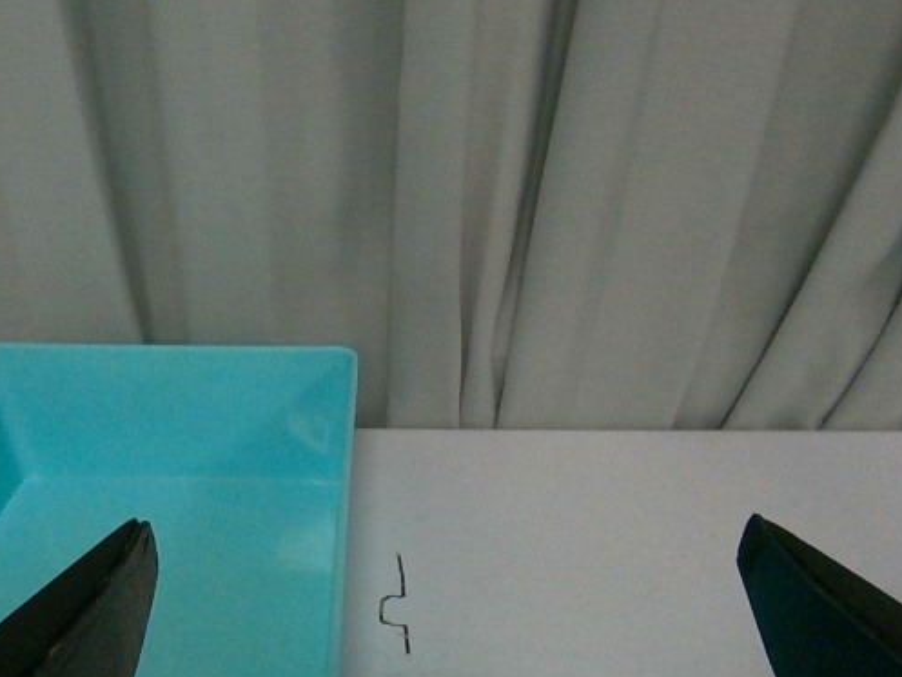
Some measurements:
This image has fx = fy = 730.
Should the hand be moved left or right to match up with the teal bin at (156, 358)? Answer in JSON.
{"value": "left"}
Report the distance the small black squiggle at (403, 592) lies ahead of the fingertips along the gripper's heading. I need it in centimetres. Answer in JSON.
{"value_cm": 22.7}
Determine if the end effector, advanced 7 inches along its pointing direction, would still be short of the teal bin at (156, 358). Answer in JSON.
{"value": true}
